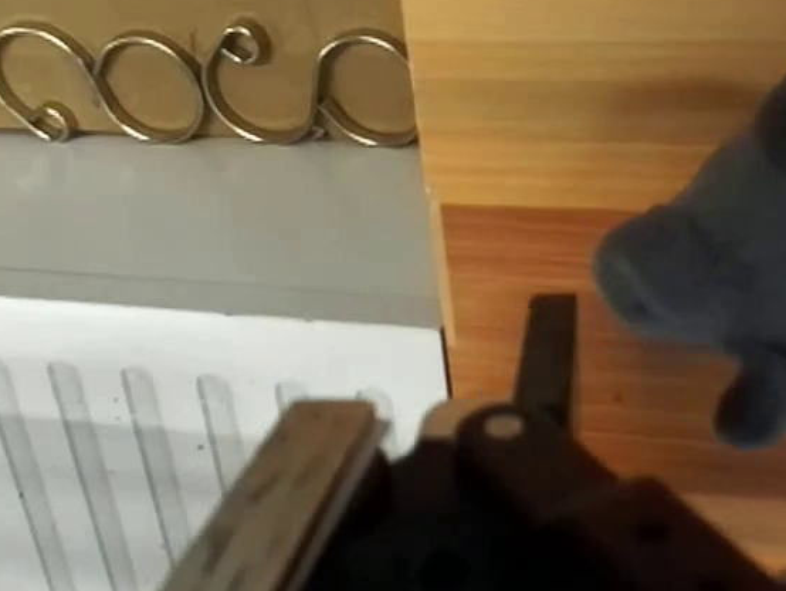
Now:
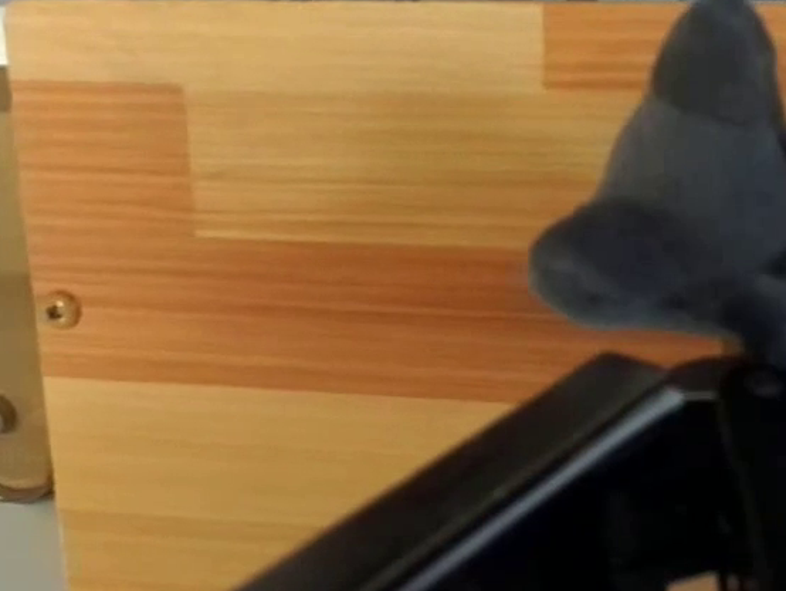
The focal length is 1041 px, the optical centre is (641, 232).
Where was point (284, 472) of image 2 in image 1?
out of view
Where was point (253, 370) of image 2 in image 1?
out of view
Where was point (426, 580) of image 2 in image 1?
on the gripper
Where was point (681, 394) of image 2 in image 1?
on the gripper
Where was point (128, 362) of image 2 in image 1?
out of view
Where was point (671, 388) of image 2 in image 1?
on the gripper
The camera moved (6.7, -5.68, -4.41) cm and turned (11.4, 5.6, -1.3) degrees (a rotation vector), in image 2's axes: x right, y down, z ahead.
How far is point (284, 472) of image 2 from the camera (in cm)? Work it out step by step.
Same point in image 1: out of view, so can't triangulate
Estimated depth ≈ 21.3 cm
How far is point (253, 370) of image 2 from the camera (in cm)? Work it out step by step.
Same point in image 1: out of view, so can't triangulate
Estimated depth ≈ 20.9 cm
